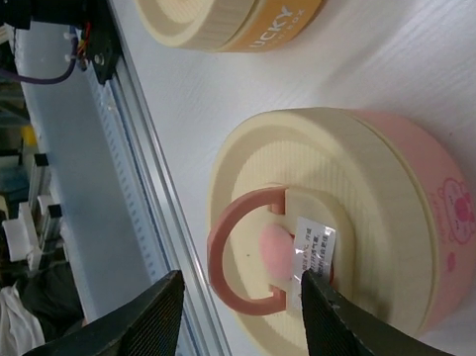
**Work out how far left or right the round pink lunch box at <433, 213> is from the claw. No need to be exact. Answer in a sentence.**
It comes to 66 mm to the right.

**Please estimate how far the round pink lunch box at <433, 213> lies ahead of the gripper tips along its pointing axis. No need to be exact. Tell me briefly.**
Looks like 6 mm.

